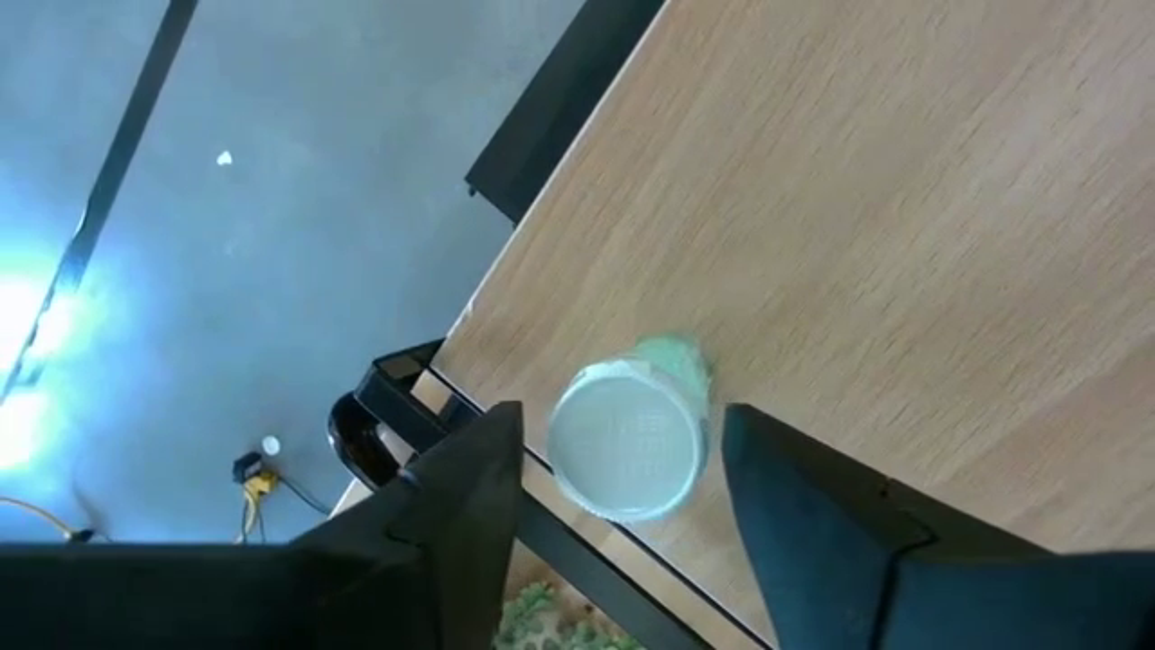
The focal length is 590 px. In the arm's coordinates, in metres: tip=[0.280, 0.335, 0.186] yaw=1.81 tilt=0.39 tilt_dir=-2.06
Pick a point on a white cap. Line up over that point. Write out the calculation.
White cap: at (628, 439)
Spot straight below the gripper: (635, 431)
Error right in the picture ≈ 0.001 m
Error up in the picture ≈ 0.002 m
Picture right, in the arm's axes = (cos(yaw), sin(yaw)) = (cos(1.81), sin(1.81)) = (-0.237, 0.972)
Picture up, in the arm's axes = (-sin(yaw), cos(yaw)) = (-0.972, -0.237)
Move = error right × picture right + error up × picture up = 0.001 × (-0.237, 0.972) + 0.002 × (-0.972, -0.237) = (-0.002, 0.000) m
Goal = tip + move = (0.280, 0.335) + (-0.002, 0.000) = (0.278, 0.335) m
Distance to move = √((-0.002)² + 0.000²) = 0.002 m
Already lined up (within 0.02 m)? 0.002 < 0.02, so yes
